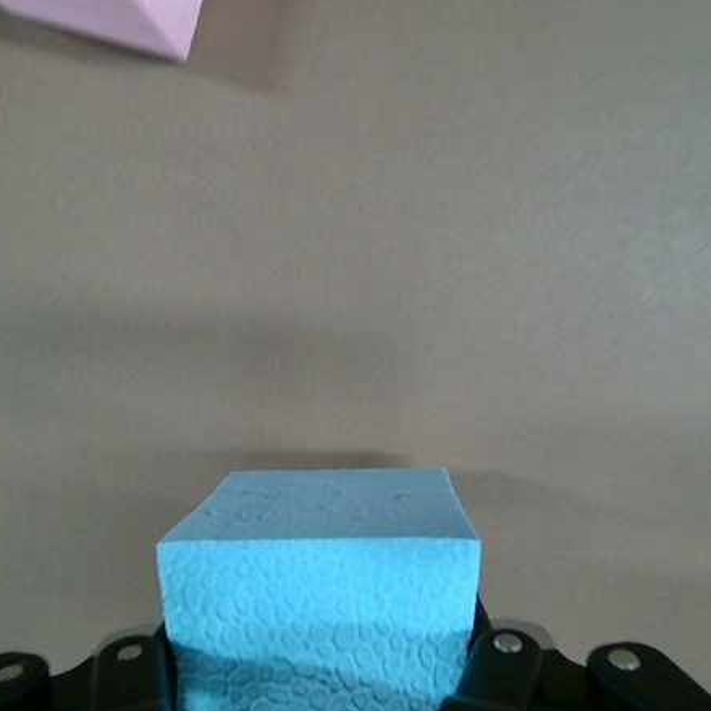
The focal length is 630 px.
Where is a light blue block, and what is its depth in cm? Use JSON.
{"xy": [319, 587], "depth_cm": 10.8}
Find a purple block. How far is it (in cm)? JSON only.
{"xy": [133, 8], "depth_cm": 16.3}
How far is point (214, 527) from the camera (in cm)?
11.7
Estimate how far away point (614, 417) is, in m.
0.201
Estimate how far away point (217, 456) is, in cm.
20.4
